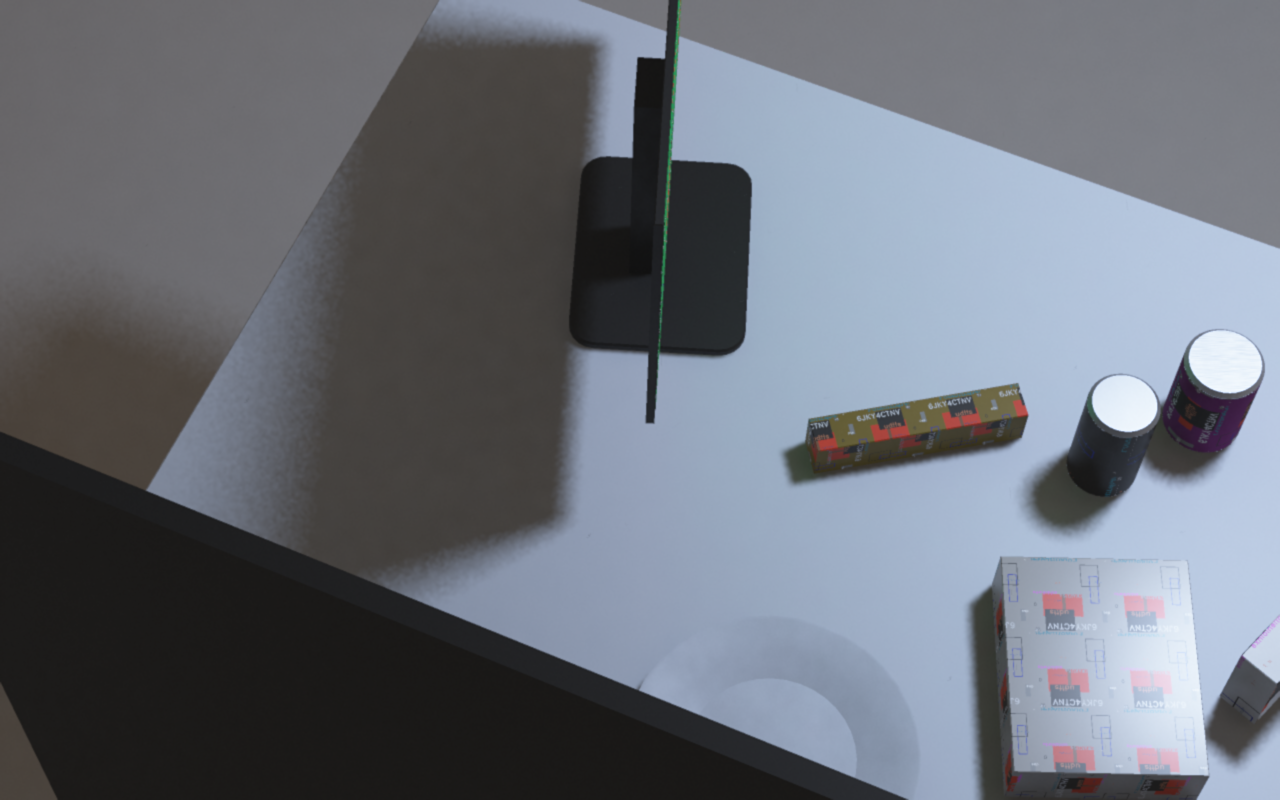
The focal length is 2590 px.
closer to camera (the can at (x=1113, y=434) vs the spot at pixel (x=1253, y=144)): the can at (x=1113, y=434)
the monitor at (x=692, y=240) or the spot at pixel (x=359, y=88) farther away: the spot at pixel (x=359, y=88)
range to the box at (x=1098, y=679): 2.25m
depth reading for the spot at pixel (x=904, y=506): 2.40m
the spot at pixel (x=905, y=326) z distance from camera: 2.49m
